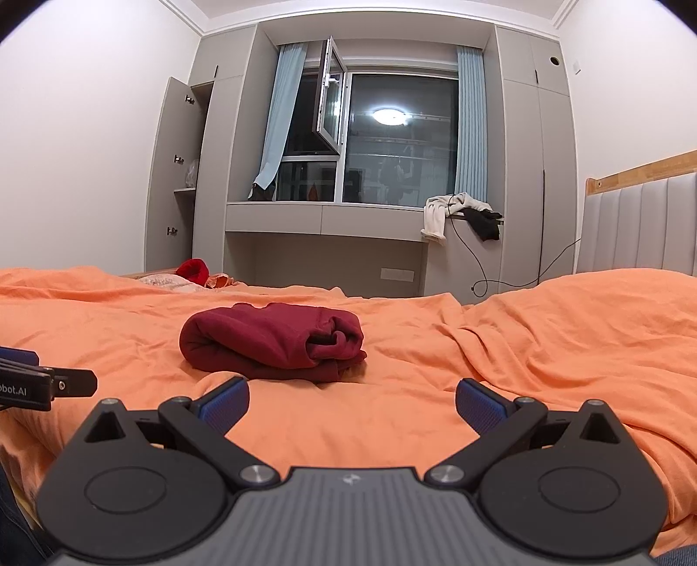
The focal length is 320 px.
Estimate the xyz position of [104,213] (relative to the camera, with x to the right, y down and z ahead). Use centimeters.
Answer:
(-156.8, -56.9, 153.1)

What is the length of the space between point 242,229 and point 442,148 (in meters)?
1.861

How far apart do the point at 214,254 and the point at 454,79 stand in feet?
8.280

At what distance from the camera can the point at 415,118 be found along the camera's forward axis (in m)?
2.563

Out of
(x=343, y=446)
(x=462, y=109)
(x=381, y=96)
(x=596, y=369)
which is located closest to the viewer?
(x=343, y=446)

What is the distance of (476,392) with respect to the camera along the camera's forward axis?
11.4 centimetres

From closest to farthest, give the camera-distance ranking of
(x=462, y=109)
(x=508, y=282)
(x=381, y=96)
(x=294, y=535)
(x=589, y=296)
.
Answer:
(x=294, y=535) → (x=589, y=296) → (x=508, y=282) → (x=462, y=109) → (x=381, y=96)

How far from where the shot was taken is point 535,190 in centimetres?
173.9

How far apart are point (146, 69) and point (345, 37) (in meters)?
1.622

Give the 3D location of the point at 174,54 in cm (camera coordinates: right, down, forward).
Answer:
(-139.3, -193.9, 165.3)

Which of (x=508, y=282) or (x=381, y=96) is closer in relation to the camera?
(x=508, y=282)

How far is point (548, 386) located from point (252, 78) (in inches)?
105.03

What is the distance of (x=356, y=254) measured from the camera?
8.123ft

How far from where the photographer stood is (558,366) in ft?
1.303

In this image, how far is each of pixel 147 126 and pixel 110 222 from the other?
751 millimetres

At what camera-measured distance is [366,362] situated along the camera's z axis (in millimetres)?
448

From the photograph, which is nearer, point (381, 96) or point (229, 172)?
point (229, 172)

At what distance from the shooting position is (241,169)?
213.9 centimetres

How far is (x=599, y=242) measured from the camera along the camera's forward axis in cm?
111.9

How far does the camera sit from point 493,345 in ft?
1.538

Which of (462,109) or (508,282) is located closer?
(508,282)

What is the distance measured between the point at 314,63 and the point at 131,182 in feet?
6.096

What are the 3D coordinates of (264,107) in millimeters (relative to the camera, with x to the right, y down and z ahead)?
(-739, -1629, 2260)
